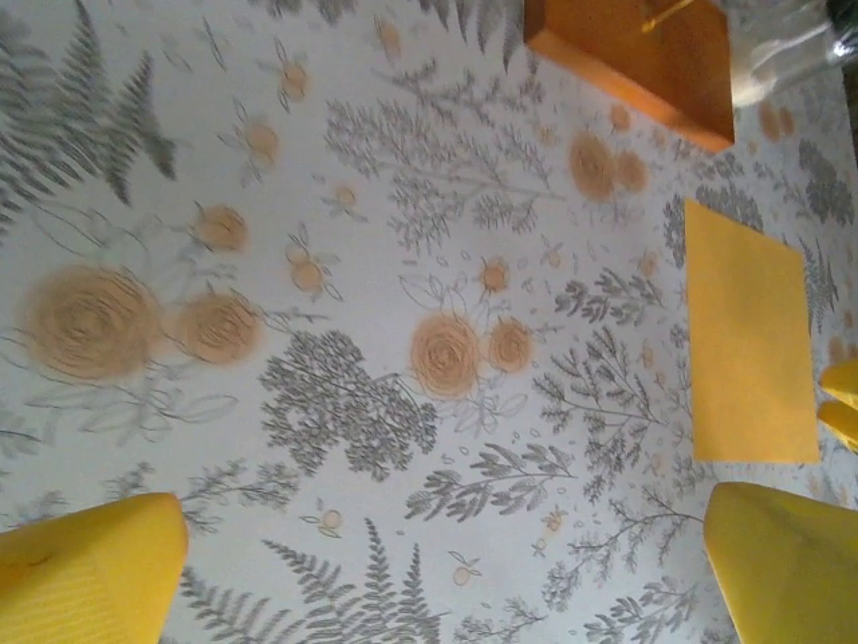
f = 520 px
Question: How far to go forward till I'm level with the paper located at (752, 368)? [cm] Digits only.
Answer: 29.2

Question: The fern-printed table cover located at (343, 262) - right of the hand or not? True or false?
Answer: false

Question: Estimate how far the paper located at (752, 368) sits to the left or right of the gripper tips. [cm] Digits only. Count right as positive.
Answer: +25.5

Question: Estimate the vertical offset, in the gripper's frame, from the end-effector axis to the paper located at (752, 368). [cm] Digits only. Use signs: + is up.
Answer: -14.4

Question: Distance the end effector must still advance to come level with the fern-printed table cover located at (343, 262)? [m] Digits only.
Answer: 0.153

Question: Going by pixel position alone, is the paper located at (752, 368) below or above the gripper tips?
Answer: above

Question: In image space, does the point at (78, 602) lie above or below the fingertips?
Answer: below

